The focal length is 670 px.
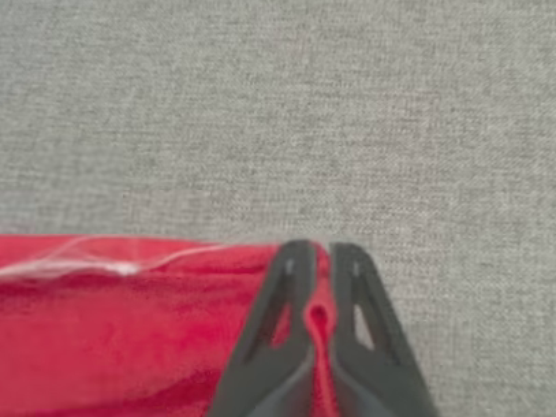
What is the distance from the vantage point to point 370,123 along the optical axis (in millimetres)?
176

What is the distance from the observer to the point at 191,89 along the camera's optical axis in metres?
0.192

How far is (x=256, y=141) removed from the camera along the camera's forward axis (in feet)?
0.592

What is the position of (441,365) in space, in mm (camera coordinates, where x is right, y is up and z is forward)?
(36, -35, 147)

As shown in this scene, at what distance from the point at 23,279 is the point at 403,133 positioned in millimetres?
102

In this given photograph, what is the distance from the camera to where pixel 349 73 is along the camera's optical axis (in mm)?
185

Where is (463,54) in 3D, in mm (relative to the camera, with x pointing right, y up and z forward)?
(51, 42, 182)

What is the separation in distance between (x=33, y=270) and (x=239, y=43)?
86mm

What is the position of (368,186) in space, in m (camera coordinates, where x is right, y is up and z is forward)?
(0.023, 0.005, 0.168)

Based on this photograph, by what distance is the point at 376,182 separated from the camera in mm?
169

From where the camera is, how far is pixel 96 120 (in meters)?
0.193

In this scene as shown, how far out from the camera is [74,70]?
204 mm

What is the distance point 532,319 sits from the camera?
0.483ft

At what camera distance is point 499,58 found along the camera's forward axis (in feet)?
0.587
